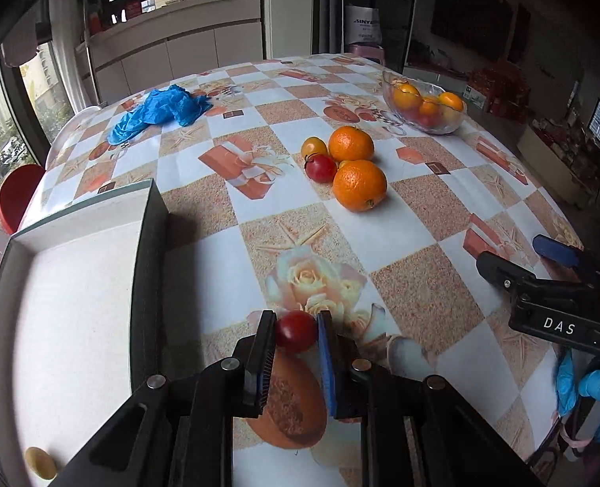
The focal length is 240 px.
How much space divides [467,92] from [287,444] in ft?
11.360

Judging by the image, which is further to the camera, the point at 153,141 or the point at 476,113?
the point at 476,113

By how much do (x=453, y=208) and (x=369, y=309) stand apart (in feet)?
0.417

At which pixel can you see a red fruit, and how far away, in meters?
(321, 167), 0.179 meters

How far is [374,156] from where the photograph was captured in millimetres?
216

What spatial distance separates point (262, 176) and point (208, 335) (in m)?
0.129

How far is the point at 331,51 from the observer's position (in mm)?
1193

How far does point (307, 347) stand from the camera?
0.106m

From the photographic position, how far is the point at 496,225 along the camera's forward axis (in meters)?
0.174

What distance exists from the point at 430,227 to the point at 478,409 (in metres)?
0.134

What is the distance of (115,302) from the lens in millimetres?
123

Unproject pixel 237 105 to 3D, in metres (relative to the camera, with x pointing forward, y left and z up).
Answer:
(0.286, 0.084, 0.190)

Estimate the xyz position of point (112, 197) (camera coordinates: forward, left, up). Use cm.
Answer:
(14.2, 14.1, 3.7)

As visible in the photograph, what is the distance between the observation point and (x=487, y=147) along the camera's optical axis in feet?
0.850

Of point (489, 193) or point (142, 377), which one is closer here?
point (142, 377)

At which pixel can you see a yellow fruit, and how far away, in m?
(314, 147), 0.190 m

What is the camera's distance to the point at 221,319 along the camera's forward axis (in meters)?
0.125

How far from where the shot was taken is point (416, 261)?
0.149m

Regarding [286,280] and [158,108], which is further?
[158,108]

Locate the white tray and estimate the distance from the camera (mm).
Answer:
(146,238), 122 mm
